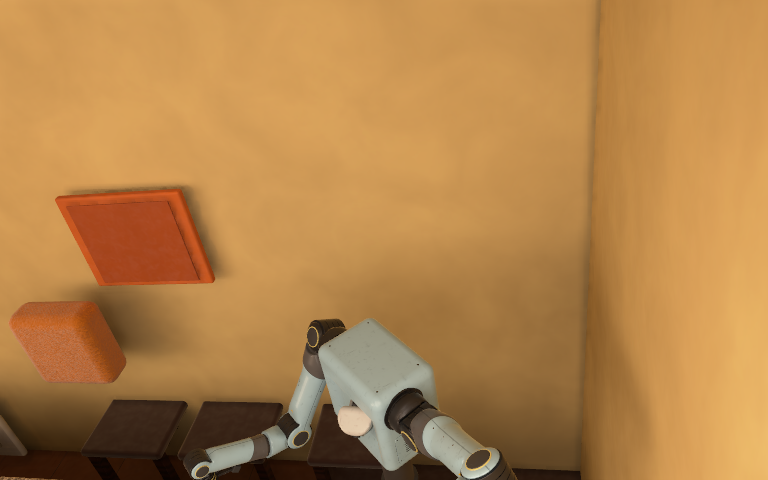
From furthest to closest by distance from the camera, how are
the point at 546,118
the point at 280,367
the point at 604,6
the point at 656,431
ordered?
the point at 280,367 → the point at 546,118 → the point at 604,6 → the point at 656,431

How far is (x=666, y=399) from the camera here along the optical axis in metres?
1.174

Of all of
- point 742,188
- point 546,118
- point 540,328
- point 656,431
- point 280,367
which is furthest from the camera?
point 280,367

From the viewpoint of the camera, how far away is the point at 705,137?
87.8 centimetres

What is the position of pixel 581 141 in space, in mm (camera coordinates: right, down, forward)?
(661, -330, 2071)

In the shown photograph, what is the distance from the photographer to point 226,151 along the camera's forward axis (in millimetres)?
2305

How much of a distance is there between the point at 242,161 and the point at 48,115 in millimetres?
755

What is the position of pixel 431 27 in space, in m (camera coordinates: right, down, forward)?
(0.148, -0.663, 1.929)

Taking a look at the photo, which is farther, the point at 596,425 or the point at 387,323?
the point at 387,323

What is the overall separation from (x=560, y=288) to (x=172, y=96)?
1.627 meters

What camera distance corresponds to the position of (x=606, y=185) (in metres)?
1.838

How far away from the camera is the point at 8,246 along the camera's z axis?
2766 millimetres

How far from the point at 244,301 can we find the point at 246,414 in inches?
27.24

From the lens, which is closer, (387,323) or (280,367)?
(387,323)

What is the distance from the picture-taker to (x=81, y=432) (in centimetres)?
354.4

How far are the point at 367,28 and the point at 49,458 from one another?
3.229 m

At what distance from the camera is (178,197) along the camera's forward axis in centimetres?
237.0

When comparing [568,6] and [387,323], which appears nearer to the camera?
[568,6]

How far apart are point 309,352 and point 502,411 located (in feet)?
4.423

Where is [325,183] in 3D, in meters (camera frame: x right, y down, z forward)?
(-0.219, -0.212, 2.320)

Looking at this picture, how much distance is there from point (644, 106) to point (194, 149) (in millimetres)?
1631

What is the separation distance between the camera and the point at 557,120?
2.041 m

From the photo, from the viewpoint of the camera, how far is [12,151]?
245.6 centimetres
